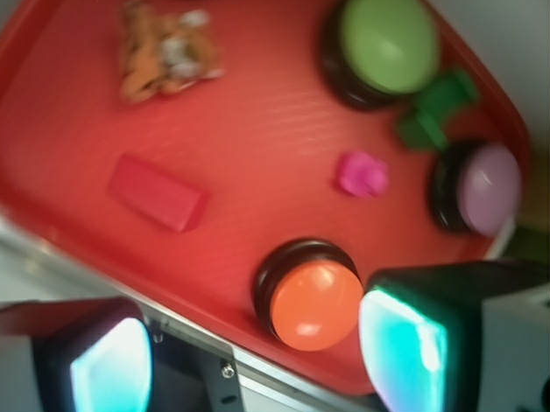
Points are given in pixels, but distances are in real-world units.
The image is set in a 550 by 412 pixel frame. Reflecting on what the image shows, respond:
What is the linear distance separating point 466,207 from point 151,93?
0.24 meters

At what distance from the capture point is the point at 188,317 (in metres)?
0.20

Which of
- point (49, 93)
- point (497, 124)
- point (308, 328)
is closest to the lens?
point (49, 93)

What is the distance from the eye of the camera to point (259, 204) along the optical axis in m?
0.21

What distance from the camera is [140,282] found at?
0.19 m

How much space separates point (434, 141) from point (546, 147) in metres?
0.15

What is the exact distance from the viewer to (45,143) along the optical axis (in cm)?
16.7

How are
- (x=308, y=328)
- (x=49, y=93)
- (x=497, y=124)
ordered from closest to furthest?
(x=49, y=93) → (x=308, y=328) → (x=497, y=124)

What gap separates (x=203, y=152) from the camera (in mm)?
195

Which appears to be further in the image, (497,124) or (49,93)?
(497,124)

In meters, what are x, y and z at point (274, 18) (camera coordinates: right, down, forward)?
(0.000, -0.129, 0.194)

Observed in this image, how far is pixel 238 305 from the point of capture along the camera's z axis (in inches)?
8.72

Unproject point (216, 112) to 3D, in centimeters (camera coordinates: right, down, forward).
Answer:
(-3.9, -6.3, 19.3)

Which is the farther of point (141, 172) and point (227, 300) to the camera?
point (227, 300)

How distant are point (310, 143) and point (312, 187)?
33 mm

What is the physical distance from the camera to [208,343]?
0.21 metres

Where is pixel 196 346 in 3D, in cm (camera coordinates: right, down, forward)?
(-5.6, 10.2, 20.1)

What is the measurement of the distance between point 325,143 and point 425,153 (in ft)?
0.30

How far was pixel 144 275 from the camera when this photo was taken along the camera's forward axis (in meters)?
0.19

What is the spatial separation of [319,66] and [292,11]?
42mm

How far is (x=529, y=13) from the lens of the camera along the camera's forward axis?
178 millimetres

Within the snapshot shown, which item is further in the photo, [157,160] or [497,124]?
[497,124]

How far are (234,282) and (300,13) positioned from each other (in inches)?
7.86
